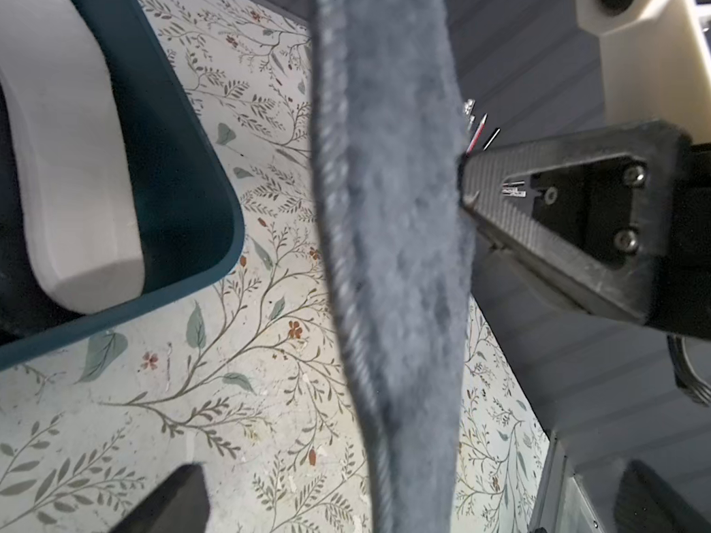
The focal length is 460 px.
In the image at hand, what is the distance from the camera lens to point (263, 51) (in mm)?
547

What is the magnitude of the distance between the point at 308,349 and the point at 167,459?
140 millimetres

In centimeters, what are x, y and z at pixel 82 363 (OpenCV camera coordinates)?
(-14.1, 4.6, 26.4)

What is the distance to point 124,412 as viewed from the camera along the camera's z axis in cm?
26.8

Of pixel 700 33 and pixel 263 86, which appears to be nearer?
pixel 700 33

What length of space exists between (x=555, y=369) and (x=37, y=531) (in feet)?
2.197

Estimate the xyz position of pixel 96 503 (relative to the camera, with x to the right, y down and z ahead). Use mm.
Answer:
(-120, 103, 243)

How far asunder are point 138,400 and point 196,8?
379 mm

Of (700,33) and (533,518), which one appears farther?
(533,518)

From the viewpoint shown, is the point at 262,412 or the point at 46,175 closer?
the point at 46,175

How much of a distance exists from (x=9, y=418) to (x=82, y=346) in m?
0.044

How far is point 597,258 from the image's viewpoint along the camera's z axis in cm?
14.1

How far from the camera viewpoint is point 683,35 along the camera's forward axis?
0.142m

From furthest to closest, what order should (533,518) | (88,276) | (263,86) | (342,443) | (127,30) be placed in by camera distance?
(533,518) > (263,86) > (342,443) > (127,30) > (88,276)

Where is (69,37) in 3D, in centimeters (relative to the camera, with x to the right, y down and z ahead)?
(-16.5, -12.7, 28.1)

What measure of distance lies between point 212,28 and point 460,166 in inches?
17.90

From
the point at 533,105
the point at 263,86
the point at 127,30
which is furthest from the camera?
the point at 533,105

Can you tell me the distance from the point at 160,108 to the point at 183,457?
195mm

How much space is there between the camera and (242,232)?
284 millimetres

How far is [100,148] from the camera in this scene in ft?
0.883

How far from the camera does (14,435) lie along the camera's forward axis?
0.232 metres

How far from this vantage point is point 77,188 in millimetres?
249

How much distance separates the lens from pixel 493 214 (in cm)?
12.6
